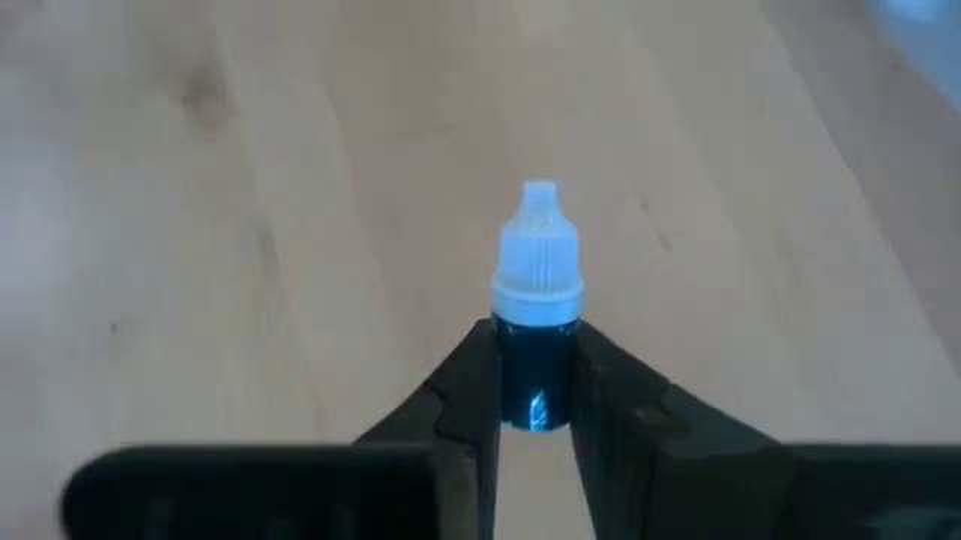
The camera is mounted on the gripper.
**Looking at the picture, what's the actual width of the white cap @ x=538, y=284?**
From the image, the width of the white cap @ x=538, y=284 is estimated at 14 mm.

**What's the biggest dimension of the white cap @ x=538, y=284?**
Taking its longest dimension, the white cap @ x=538, y=284 measures about 28 mm.

